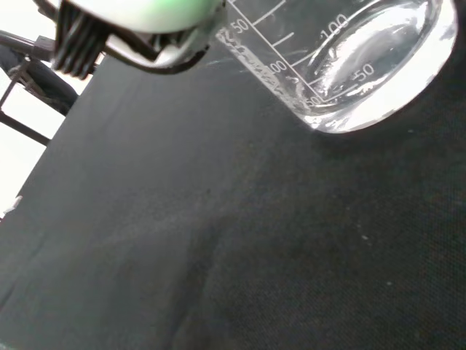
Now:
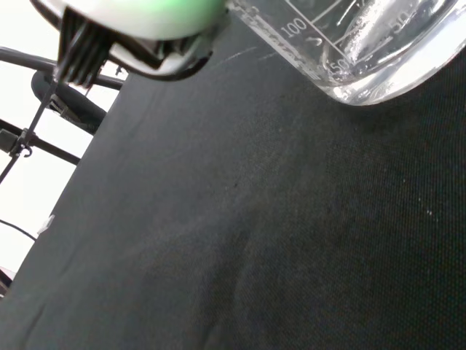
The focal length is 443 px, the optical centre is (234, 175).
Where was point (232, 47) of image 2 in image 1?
[210, 53]
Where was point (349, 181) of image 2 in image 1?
[306, 202]
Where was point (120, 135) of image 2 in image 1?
[93, 122]
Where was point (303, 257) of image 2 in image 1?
[264, 263]
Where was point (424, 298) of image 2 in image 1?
[354, 306]
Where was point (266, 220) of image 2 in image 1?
[234, 227]
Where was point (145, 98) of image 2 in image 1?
[120, 88]
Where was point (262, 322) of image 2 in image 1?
[226, 316]
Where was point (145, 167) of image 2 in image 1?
[120, 160]
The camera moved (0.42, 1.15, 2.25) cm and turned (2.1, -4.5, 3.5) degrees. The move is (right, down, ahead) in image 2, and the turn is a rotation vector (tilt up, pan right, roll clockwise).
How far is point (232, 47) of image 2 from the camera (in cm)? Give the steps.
Same point in image 1: (210, 53)
Lens distortion: small
With the camera's turn undone = (210, 53) rotated by (-2.1, 4.5, -3.5) degrees = (238, 71)
Shift in y = 71 − 47 = 24 px
Pixels from centre = 71 − 175 = -104 px
Depth = (focal length × move down − pixels from centre × move ahead) / shift = (443 × 1.15 − (-104) × 2.25) / 24 = (509.45 − (-234)) / 24 = 743.45 / 24 = 31.0 cm
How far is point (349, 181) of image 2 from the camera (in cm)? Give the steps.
Same point in image 1: (306, 202)
Lens distortion: small
With the camera's turn undone = (306, 202) rotated by (-2.1, 4.5, -3.5) degrees = (345, 213)
Shift in y = 213 − 181 = 32 px
Pixels from centre = 213 − 175 = 38 px
Depth = (focal length × move down − pixels from centre × move ahead) / shift = (443 × 1.15 − 38 × 2.25) / 32 = (509.45 − 85.5) / 32 = 423.95 / 32 = 13.2 cm
